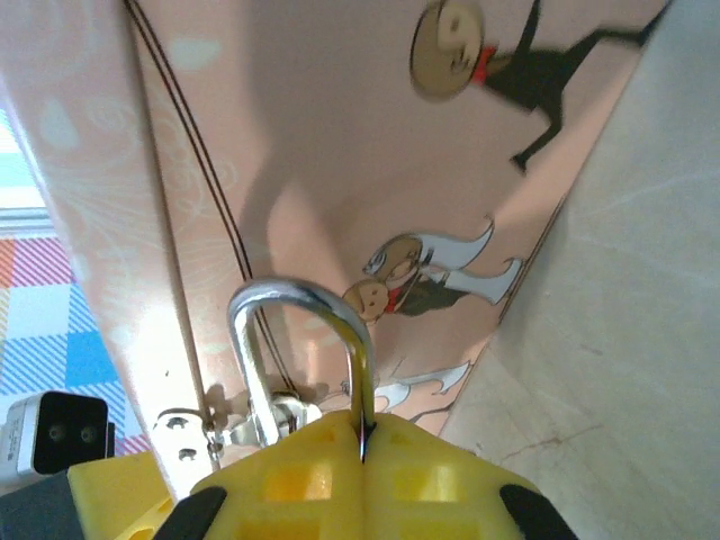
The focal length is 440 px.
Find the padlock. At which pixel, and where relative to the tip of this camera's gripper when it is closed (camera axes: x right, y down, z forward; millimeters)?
[295,293], offset (-12, -31, -18)

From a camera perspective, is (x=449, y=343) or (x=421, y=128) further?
(x=449, y=343)

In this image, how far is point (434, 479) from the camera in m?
0.072

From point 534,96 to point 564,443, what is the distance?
0.224 feet

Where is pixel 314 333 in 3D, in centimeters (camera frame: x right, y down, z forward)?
(-0.8, 1.3, 9.0)

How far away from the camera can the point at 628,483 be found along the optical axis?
7.5 cm

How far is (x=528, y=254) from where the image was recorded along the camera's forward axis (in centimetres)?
9.3

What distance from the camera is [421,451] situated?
0.074 meters

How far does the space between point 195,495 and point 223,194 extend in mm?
43

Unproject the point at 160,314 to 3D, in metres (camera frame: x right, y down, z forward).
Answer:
(-0.034, 0.007, 0.076)

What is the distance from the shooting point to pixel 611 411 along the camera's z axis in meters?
0.078

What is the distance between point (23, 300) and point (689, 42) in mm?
881

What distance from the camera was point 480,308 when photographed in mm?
101

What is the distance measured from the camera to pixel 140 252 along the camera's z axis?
0.218 feet

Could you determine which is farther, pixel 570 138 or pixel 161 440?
pixel 161 440

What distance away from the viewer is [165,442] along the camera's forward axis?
10.4 centimetres

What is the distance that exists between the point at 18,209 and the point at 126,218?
2.855 feet

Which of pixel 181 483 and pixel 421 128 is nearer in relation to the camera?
pixel 421 128
